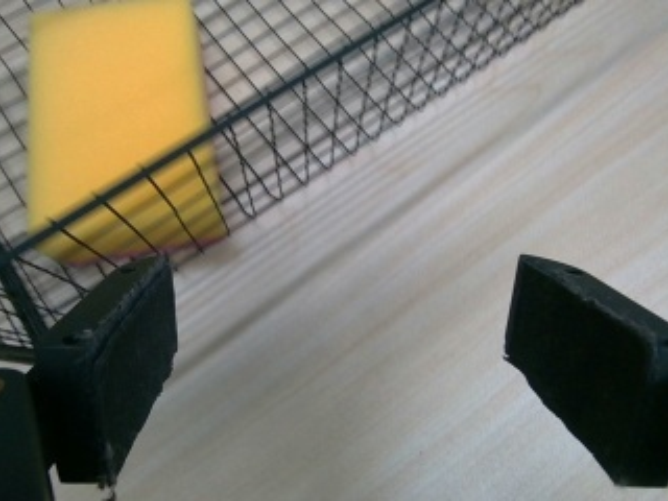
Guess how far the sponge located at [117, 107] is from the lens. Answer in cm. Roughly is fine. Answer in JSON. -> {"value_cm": 17}
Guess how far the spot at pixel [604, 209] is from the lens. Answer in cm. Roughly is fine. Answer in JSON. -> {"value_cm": 21}
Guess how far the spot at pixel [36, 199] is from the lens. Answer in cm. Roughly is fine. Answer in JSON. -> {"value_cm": 16}
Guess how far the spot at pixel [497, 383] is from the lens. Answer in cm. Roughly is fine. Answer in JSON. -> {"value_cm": 18}
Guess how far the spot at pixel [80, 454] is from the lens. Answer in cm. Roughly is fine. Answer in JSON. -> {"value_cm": 6}
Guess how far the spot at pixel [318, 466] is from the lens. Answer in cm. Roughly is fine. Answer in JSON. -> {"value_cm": 17}
